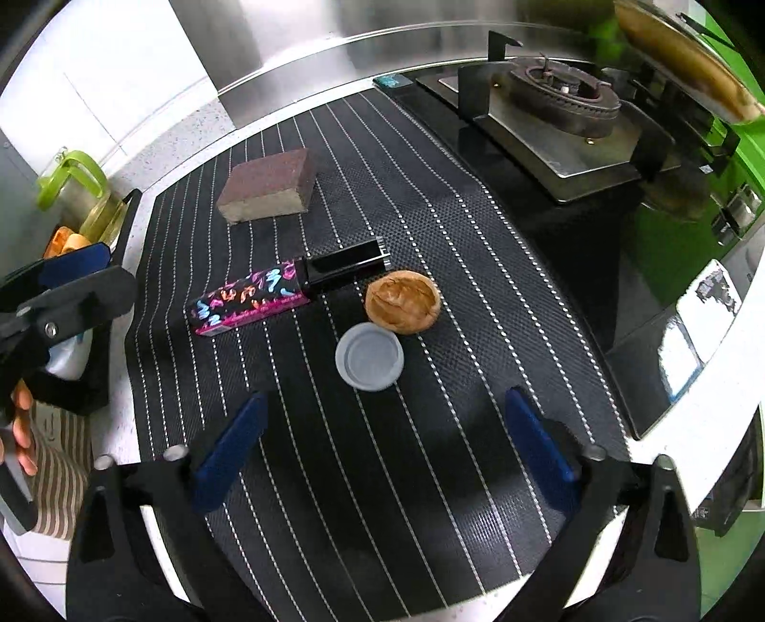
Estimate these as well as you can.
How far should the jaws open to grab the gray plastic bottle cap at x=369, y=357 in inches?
~1.3 inches.
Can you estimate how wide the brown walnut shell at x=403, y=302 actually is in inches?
~1.5 inches.
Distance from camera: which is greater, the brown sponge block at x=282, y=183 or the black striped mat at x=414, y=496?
The brown sponge block.
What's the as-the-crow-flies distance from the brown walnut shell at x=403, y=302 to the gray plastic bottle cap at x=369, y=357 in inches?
~1.2 inches.
